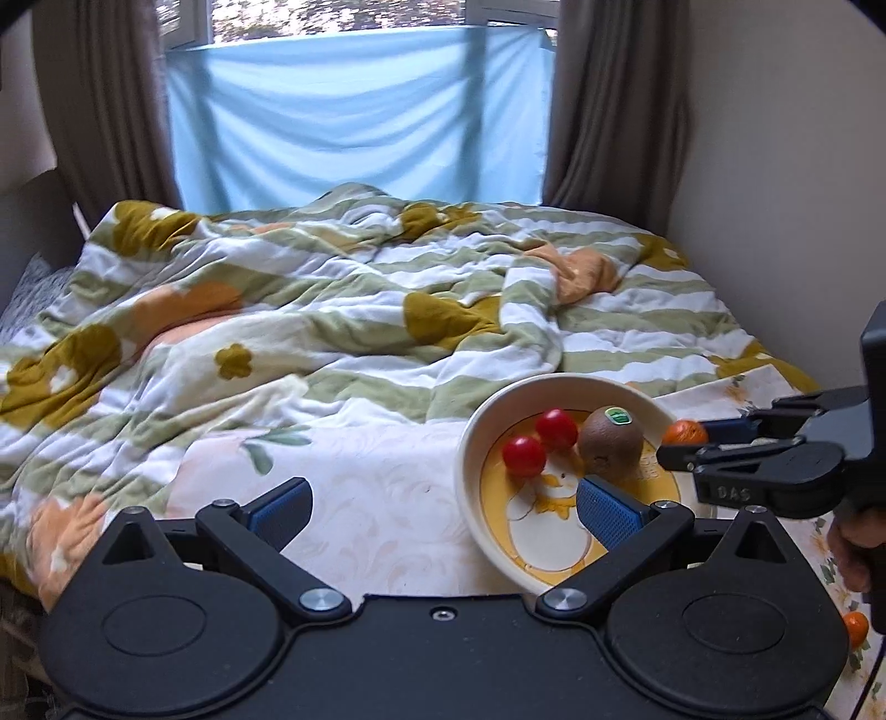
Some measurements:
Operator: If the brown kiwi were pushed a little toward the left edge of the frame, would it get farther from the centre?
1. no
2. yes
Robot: 1.
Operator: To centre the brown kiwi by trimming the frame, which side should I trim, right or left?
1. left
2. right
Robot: 1.
